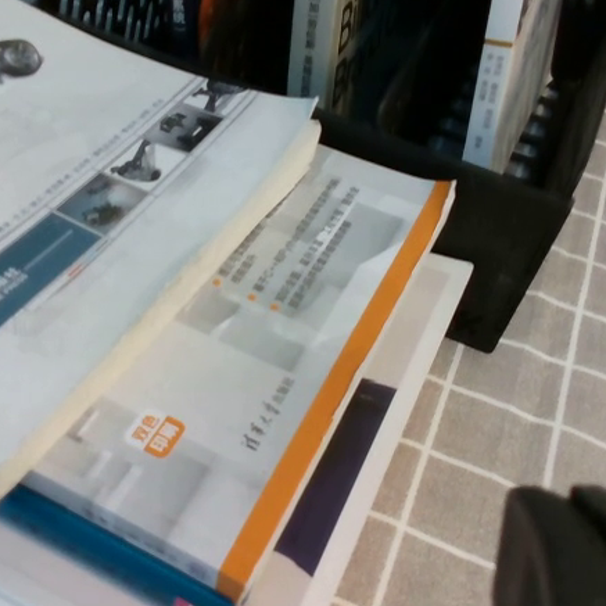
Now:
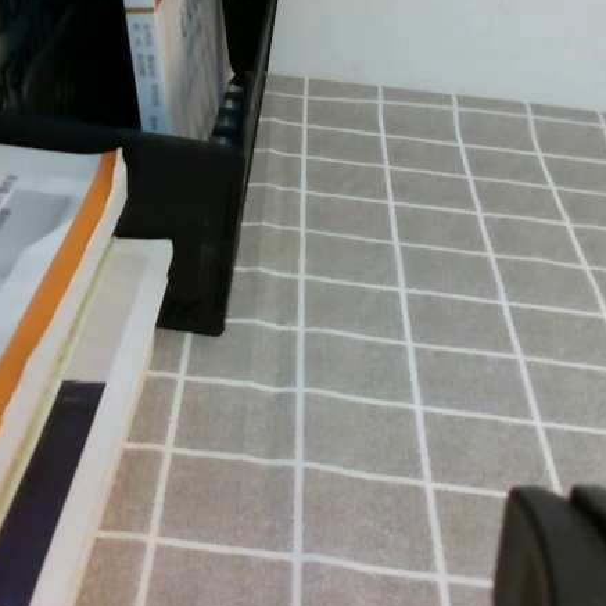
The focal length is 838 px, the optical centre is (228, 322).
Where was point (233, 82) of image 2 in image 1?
[549, 86]
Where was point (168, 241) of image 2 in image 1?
[470, 264]
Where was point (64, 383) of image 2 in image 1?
[362, 381]
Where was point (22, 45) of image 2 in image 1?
[369, 40]
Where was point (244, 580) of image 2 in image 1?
[476, 585]
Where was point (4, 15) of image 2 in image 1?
[363, 15]
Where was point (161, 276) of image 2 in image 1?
[457, 295]
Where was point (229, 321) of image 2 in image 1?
[502, 341]
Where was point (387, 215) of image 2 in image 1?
out of view
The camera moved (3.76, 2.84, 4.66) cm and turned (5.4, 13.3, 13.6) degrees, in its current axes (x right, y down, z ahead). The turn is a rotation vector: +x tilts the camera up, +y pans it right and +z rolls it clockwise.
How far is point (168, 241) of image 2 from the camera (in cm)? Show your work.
In image 1: (470, 264)
Lens distortion: small
With the camera's turn undone = (470, 264) rotated by (-5.4, -13.3, -13.6) degrees = (260, 313)
Disparity in x = 260 − 168 = 92 px
Pixels from centre = 260 − 228 = 32 px
Depth = (focal length × move right − pixels from centre × move ahead) / disparity = (838 × 3.76 − 32 × 4.66) / 92 = (3150.88 − 149.12) / 92 = 3001.76 / 92 = 32.6 cm
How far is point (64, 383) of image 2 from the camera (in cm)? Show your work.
In image 1: (362, 381)
Lens distortion: small
With the camera's turn undone = (362, 381) rotated by (-5.4, -13.3, -13.6) degrees = (188, 449)
Disparity in x = 188 − 64 = 124 px
Pixels from centre = 188 − 228 = -40 px
Depth = (focal length × move right − pixels from centre × move ahead) / disparity = (838 × 3.76 − (-40) × 4.66) / 124 = (3150.88 − (-186.4)) / 124 = 3337.28 / 124 = 26.9 cm
